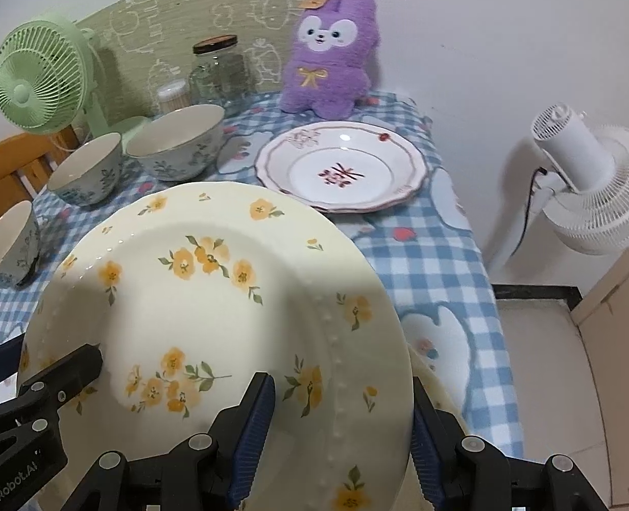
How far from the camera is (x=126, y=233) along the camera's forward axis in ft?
0.49

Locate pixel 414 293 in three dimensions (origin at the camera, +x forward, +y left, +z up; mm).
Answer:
(243, -80, -29)

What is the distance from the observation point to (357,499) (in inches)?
2.87

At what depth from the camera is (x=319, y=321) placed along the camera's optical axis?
0.11m

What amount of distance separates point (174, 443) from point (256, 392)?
60 millimetres

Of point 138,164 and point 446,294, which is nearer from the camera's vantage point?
point 446,294

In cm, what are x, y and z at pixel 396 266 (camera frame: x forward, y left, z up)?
(25.8, -6.9, -0.9)

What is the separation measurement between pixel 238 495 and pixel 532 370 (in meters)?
1.16

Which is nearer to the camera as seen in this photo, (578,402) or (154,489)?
(154,489)

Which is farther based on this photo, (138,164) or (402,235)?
(138,164)

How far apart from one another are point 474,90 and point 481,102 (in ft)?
0.11

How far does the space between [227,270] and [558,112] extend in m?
0.56

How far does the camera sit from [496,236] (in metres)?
0.80

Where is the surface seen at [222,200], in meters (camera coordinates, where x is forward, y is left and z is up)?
(0.148, 0.044, 0.027)

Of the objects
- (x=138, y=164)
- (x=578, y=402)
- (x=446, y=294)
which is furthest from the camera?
(x=578, y=402)

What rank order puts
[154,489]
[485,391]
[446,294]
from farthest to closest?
[446,294], [485,391], [154,489]

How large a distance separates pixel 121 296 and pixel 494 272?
0.73m

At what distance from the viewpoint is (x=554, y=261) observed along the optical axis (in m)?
0.86

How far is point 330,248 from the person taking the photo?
127 millimetres

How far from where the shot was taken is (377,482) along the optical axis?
0.248 feet

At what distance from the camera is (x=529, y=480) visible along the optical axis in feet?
0.17

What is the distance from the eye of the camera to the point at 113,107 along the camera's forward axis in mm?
524

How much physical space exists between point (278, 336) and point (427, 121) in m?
0.58
